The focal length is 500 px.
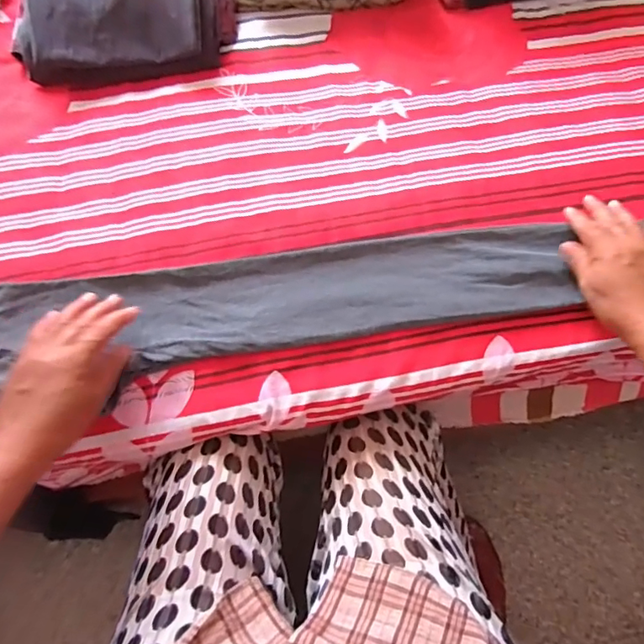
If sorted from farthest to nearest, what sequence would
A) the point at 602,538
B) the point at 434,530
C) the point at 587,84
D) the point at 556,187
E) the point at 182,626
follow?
1. the point at 602,538
2. the point at 587,84
3. the point at 556,187
4. the point at 434,530
5. the point at 182,626

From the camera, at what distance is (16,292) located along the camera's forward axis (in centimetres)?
54.2

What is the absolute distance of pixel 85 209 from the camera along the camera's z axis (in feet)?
1.96

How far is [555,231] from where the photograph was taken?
536mm

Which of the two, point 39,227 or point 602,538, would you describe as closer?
point 39,227

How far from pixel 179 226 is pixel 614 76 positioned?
1.922 feet

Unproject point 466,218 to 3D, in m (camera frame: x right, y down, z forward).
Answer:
(0.164, -0.117, 0.557)

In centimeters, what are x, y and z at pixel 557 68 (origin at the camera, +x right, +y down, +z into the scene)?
(31.5, -33.8, 64.5)

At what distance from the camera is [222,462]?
0.52 m

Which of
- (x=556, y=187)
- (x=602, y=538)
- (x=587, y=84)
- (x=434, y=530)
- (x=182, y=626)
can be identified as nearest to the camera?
(x=182, y=626)

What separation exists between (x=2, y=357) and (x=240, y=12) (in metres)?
0.56

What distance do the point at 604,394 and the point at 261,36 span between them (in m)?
0.68

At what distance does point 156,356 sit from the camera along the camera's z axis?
0.52m

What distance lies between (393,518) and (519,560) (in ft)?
1.60

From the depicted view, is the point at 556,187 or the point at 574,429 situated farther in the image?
the point at 574,429

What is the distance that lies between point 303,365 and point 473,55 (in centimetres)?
48.1

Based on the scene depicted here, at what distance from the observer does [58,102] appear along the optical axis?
2.186 ft

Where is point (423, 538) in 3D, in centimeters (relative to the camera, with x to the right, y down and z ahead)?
(9.6, 20.2, 47.4)

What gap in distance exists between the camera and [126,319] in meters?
0.49

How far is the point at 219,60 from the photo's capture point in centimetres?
67.4

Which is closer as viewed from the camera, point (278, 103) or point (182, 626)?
point (182, 626)

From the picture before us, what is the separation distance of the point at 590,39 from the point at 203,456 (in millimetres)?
733

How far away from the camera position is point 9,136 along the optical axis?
0.64 meters
